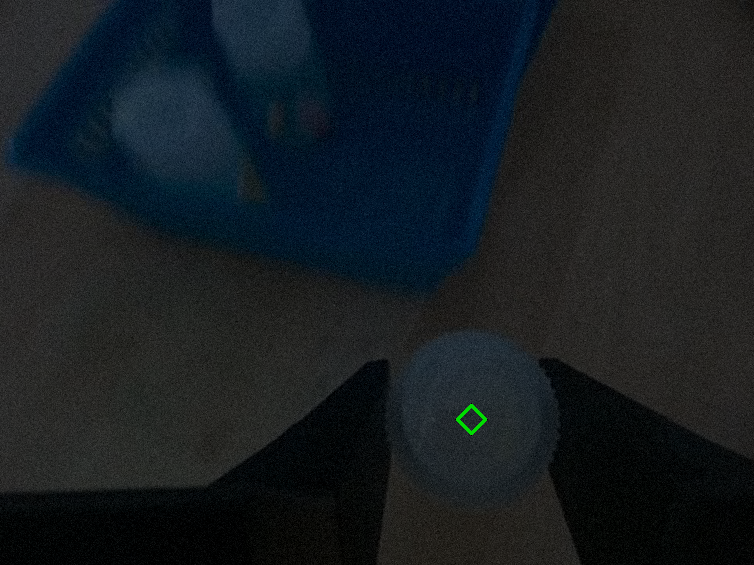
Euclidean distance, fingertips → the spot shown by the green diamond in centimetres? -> 2.5
